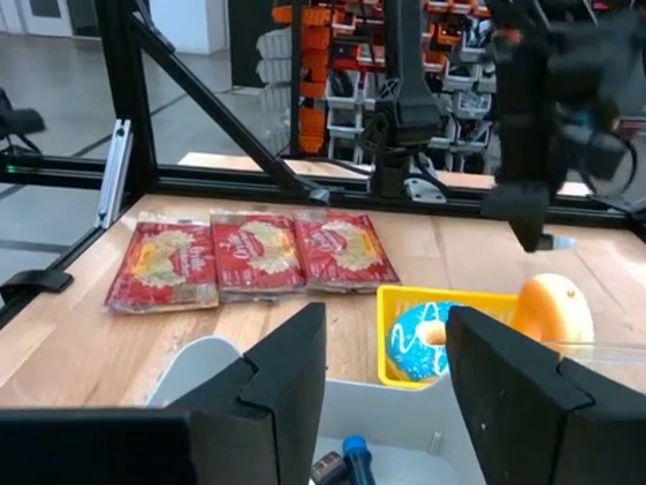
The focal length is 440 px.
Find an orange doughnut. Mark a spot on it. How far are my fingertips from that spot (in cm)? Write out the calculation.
Where the fingertips would meet: at (384, 318), depth ~ 10.9 cm
Orange doughnut: at (551, 318), depth ~ 29.2 cm
Ahead = object depth - fingertip depth = 29.2 - 10.9 = 18.3 cm
Right of the fingertips ~ 13.0 cm
Down from the fingertips ~ 3.1 cm
Total distance = sqrt(ahead**2 + right**2 + down**2) = sqrt(18.3**2 + 13.0**2 + 3.1**2) = 22.7 cm
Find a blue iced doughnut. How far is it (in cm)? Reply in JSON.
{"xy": [419, 357], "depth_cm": 30.6}
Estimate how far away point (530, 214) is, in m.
0.384
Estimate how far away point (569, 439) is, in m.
0.057
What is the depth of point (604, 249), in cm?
57.2
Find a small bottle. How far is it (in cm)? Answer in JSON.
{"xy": [357, 456], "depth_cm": 28.0}
